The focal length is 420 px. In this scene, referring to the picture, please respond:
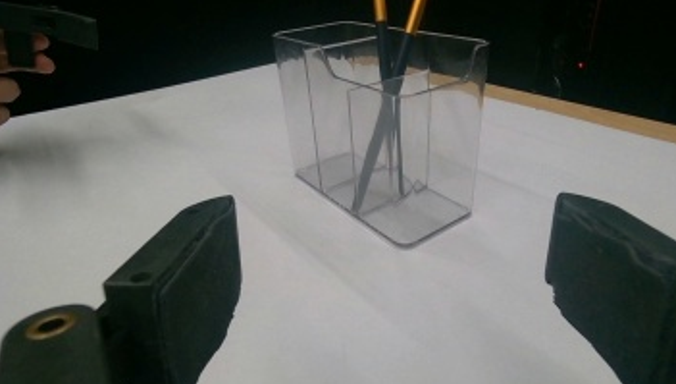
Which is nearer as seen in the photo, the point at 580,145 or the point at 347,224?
the point at 347,224

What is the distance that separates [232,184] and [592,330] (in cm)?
26.9

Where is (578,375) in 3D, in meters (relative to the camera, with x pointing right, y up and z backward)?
(0.091, -0.069, -0.154)

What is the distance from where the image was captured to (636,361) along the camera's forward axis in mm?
69

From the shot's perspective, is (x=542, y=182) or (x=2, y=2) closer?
(x=542, y=182)

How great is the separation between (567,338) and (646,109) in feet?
5.713

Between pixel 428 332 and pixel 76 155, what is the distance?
357 millimetres

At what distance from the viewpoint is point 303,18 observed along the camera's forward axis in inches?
46.40

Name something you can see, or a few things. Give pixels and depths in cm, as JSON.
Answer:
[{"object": "brushes", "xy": [388, 114], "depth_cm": 19.5}]

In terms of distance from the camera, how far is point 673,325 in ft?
0.203

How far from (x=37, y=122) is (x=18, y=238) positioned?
267 mm

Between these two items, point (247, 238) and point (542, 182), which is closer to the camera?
point (247, 238)

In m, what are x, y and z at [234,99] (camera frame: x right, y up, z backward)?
(-0.123, 0.111, -0.506)

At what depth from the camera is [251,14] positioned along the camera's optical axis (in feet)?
3.602

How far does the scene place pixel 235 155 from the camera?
361 millimetres

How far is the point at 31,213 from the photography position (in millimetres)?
299

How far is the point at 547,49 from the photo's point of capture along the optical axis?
1736mm

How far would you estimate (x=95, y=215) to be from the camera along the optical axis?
0.290m
